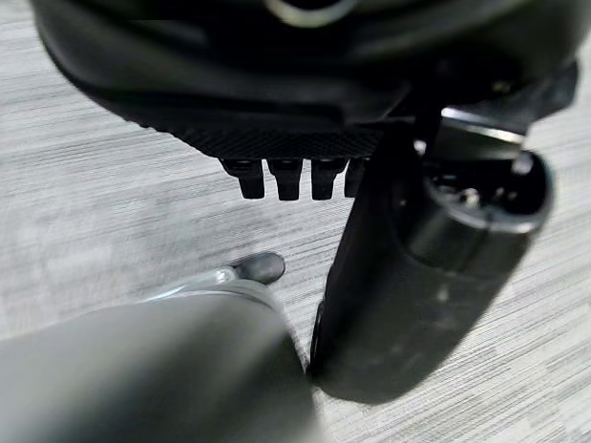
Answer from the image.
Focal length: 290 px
Query: Taking depth into account, what's the distance between pixel (24, 140) and pixel (147, 348)?
A. 25 inches B. 12 inches
Result: A. 25 inches
Query: Need the closer of pixel (263, 241) and pixel (57, 353) to the camera.
A. pixel (57, 353) B. pixel (263, 241)
Result: A. pixel (57, 353)
Query: What distance is pixel (147, 348) from the camera at?
A. 2 inches B. 9 inches C. 4 inches D. 6 inches
Result: D. 6 inches
Query: Where along the depth axis is pixel (561, 200), counting from the camera?
A. 16 inches B. 30 inches C. 55 inches
Result: B. 30 inches
Query: Along the viewing direction, how far away is pixel (24, 140)?
A. 15 inches B. 34 inches C. 22 inches
Result: C. 22 inches
Query: How far is pixel (132, 291) from me, looking through this camera?
A. 21 inches B. 8 inches C. 13 inches
Result: A. 21 inches
Query: what's the real distance pixel (132, 291) to pixel (57, 353)
A. 7 inches B. 11 inches C. 17 inches
Result: C. 17 inches
